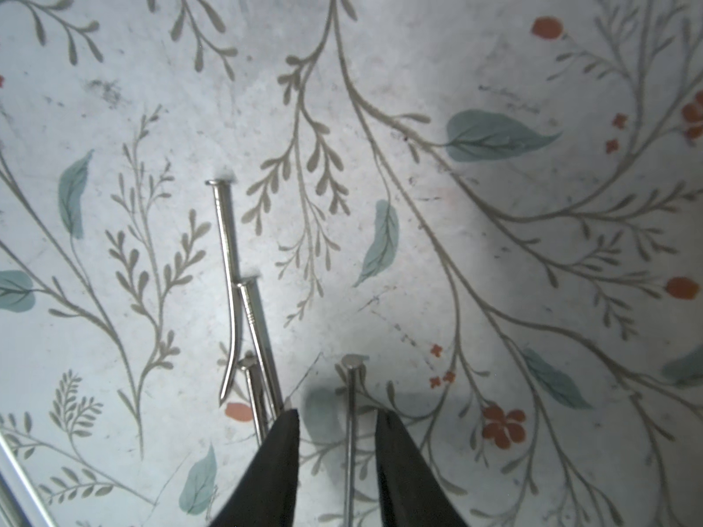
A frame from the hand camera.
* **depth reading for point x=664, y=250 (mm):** 92
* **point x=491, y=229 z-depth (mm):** 93
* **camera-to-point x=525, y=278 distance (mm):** 95
